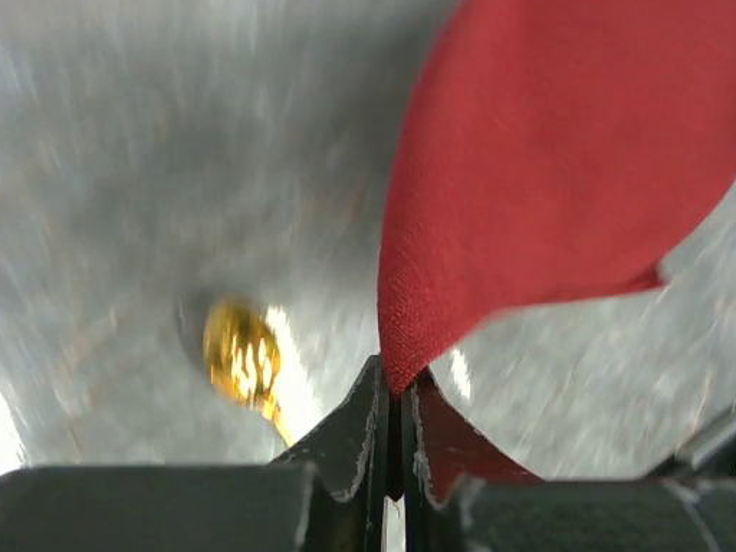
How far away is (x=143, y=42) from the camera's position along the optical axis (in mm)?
297

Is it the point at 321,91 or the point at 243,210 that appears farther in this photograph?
the point at 321,91

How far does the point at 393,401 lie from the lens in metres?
0.107

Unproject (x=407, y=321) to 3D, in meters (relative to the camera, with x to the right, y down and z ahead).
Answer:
(0.010, 0.011, 0.142)

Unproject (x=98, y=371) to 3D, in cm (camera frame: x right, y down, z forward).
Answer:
(-13.4, 4.8, 28.7)

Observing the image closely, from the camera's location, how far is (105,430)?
0.288 m

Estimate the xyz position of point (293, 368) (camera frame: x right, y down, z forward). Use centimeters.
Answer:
(-4.3, 5.5, 33.6)

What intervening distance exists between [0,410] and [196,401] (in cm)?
8.8

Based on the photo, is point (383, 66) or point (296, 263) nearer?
point (296, 263)

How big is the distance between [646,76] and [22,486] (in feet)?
1.480

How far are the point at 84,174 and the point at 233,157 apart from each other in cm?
7.5

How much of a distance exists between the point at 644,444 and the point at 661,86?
0.309 meters

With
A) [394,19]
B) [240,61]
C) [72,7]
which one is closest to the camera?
[72,7]

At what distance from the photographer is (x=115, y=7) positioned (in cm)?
29.1

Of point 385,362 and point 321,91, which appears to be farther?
point 321,91

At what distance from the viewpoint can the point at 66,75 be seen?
28.1 centimetres

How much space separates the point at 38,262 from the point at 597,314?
0.396 meters

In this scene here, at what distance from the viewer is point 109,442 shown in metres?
0.289

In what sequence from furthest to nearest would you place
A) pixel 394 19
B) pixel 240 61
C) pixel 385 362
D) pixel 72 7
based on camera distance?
pixel 394 19, pixel 240 61, pixel 72 7, pixel 385 362

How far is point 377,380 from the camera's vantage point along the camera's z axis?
118mm

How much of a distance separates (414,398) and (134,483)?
0.075m

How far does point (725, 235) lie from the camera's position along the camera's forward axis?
1.813ft

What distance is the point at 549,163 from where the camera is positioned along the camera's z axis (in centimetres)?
37.3
